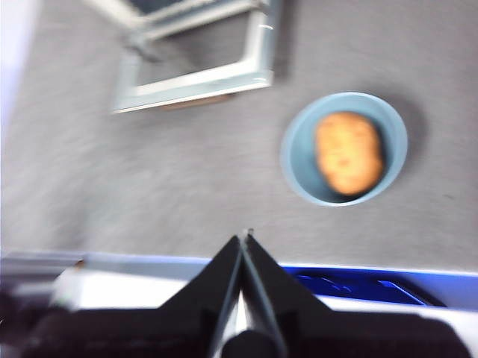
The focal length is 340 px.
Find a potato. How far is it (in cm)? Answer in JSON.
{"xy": [347, 141], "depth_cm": 33.4}
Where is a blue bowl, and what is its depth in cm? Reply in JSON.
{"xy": [304, 177], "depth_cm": 37.7}
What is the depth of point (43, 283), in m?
0.624
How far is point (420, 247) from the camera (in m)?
0.338
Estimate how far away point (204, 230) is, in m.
0.475
